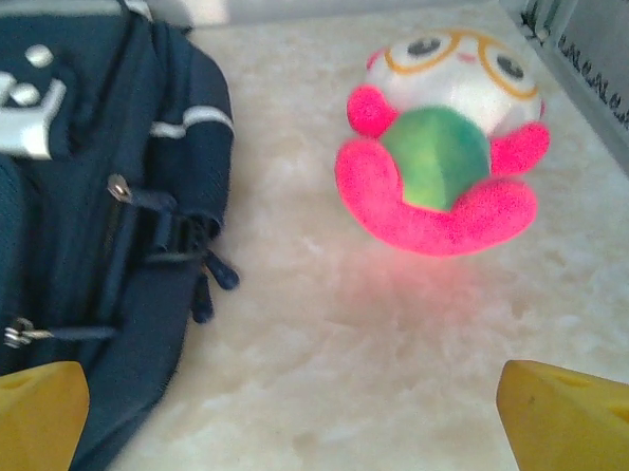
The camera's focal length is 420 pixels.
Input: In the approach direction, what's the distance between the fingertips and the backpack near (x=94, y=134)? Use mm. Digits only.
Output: 174
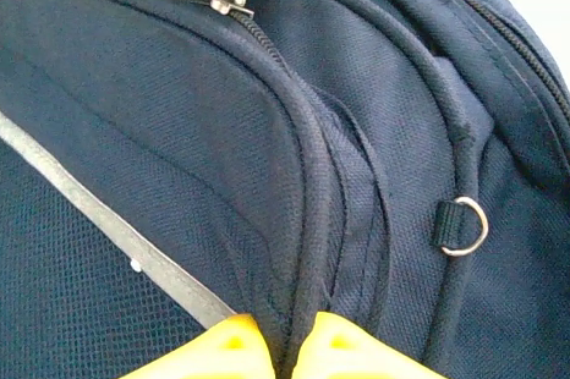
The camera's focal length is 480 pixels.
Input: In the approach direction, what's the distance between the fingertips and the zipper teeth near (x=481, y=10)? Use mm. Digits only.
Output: 87
